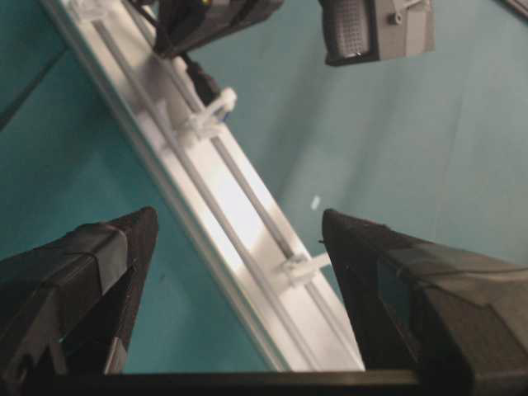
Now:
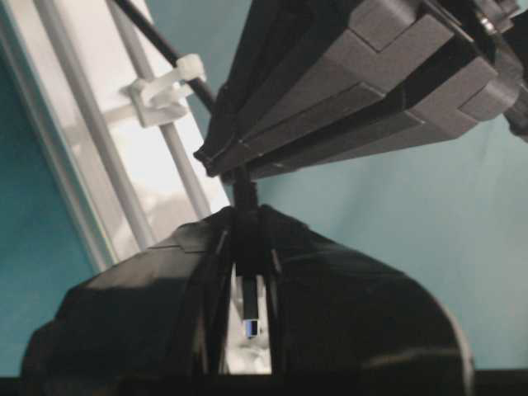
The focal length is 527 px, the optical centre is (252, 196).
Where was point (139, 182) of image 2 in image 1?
[203, 177]
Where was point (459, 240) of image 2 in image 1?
[444, 201]
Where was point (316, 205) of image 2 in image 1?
[324, 186]
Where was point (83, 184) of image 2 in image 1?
[172, 181]
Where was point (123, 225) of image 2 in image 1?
[198, 202]
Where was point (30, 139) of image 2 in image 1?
[138, 164]
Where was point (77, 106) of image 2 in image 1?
[163, 139]
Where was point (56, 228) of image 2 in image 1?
[160, 213]
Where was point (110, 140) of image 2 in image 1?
[183, 155]
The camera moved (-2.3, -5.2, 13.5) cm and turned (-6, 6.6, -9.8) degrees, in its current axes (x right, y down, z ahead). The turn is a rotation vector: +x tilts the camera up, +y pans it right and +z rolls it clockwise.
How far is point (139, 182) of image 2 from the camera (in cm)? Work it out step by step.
Match in image 1: (203, 177)
Lens distortion: small
With the camera's turn undone = (203, 177) rotated by (6, -6.6, 9.8) degrees = (149, 107)
Disparity in y = 107 - 182 = -75 px
Pixels from centre = 107 - 196 = -89 px
Depth = (focal length * move down - pixels from centre * move ahead) / disparity = (527 * (-5.2) - (-89) * 13.5) / (-75) = (-2740.4 - (-1201.5)) / (-75) = -1538.9 / (-75) = 20.5 cm
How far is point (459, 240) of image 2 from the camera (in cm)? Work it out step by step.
Match in image 1: (444, 201)
Lens distortion: small
With the camera's turn undone = (444, 201) rotated by (6, -6.6, 9.8) degrees = (379, 173)
Disparity in x = 379 - 459 = -80 px
Pixels from centre = 379 - 252 = 127 px
Depth = (focal length * move right - pixels from centre * move ahead) / disparity = (527 * (-2.3) - 127 * 13.5) / (-80) = (-1212.1 - 1714.5) / (-80) = -2926.6 / (-80) = 36.6 cm
